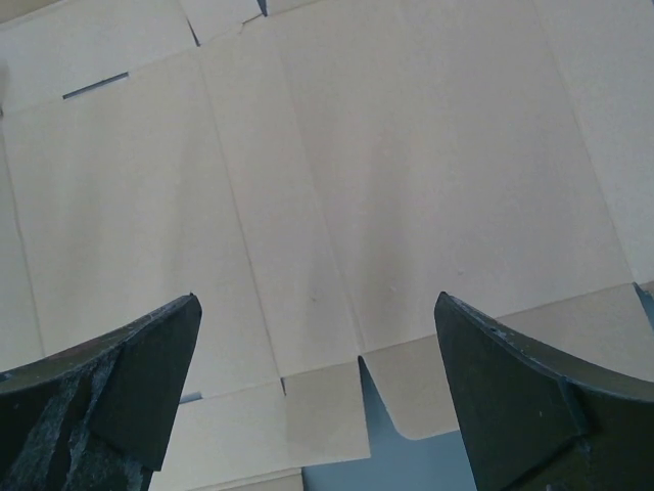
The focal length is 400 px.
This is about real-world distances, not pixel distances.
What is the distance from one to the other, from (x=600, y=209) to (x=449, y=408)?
0.16 metres

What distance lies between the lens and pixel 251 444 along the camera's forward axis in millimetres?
279

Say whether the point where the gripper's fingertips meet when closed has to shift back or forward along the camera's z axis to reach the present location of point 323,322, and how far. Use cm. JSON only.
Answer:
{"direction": "forward", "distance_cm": 12.9}

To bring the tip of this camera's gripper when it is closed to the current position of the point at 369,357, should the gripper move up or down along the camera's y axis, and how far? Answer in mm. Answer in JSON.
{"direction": "down", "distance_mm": 54}

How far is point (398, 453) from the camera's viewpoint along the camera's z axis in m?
0.27

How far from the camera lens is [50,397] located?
68 millimetres

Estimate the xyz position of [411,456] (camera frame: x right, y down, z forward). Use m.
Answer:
(0.056, 0.138, 0.264)

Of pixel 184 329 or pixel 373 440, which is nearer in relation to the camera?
pixel 184 329

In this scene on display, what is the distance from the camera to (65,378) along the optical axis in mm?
74

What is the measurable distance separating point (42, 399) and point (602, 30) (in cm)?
35.2

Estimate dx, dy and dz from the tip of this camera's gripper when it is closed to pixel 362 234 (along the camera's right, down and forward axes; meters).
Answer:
(0.028, -0.030, 0.130)

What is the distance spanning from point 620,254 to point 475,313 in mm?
194

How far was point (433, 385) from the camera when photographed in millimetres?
265

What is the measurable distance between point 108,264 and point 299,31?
22.9cm

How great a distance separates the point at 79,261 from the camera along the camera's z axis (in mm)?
310

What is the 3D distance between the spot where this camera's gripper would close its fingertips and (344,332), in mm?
133

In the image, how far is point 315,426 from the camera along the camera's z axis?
0.899ft

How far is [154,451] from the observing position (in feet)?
0.36

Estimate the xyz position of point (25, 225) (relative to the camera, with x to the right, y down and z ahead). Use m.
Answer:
(-0.244, -0.019, 0.320)

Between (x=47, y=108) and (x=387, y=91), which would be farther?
(x=47, y=108)

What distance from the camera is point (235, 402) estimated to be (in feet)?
0.93

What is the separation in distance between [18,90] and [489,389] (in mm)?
411

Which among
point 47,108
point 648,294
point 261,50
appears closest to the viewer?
point 648,294

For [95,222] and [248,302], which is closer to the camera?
[248,302]

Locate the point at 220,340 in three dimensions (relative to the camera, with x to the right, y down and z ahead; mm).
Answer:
(-77, 66, 288)

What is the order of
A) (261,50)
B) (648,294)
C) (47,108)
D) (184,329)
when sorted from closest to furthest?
(184,329) < (648,294) < (261,50) < (47,108)

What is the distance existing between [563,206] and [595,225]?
2.3 centimetres
